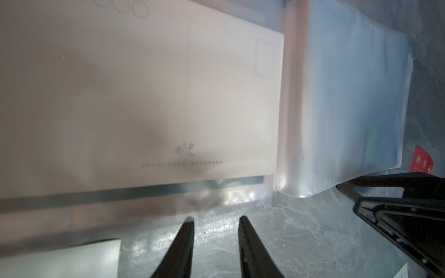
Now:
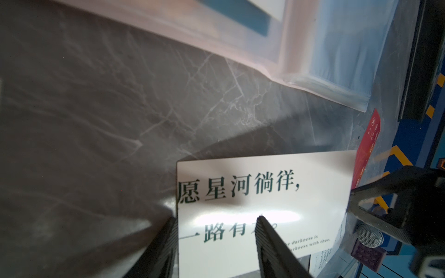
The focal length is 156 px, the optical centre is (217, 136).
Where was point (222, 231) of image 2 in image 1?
out of view
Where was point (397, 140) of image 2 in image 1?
out of view
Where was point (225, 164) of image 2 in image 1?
hidden
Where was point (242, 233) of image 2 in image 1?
out of view
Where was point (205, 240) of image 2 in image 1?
out of view
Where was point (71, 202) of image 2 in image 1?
out of view
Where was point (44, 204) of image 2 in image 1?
out of view
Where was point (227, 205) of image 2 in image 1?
out of view
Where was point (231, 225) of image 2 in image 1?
out of view
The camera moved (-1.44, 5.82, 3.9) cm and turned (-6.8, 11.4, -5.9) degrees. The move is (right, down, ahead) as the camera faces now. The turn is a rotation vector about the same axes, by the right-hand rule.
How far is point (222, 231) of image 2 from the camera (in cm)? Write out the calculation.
In image 1: out of view, so can't triangulate
Estimated depth ~ 11.1 cm
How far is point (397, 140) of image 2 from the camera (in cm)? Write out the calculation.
In image 1: out of view, so can't triangulate
Estimated depth ~ 49.7 cm
